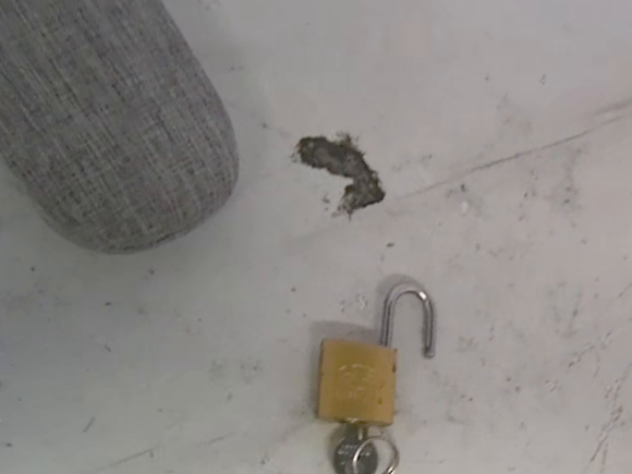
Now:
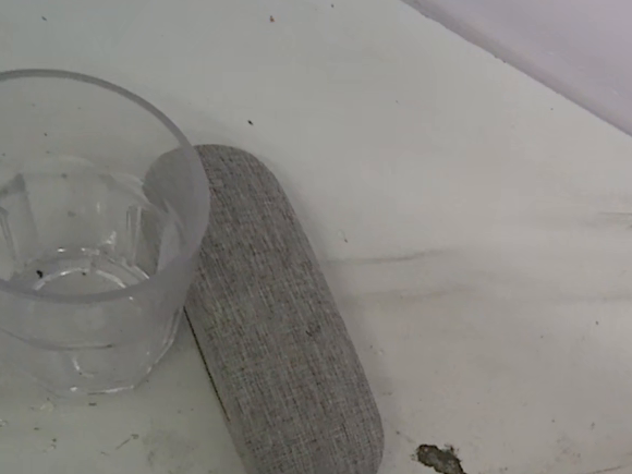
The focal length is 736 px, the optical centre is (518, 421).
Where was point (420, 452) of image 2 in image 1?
[302, 150]
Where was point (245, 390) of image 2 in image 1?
out of view
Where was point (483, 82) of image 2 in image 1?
out of view
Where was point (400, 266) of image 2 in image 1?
out of view
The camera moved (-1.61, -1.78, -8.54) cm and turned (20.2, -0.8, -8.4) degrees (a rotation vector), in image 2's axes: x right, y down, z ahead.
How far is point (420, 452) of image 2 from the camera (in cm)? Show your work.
Match in image 1: (302, 150)
Lens distortion: small, but non-square pixels can throw off triangulation
Depth ~ 35.4 cm
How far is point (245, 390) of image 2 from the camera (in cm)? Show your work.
Match in image 1: out of view, so can't triangulate
Depth ~ 29.3 cm
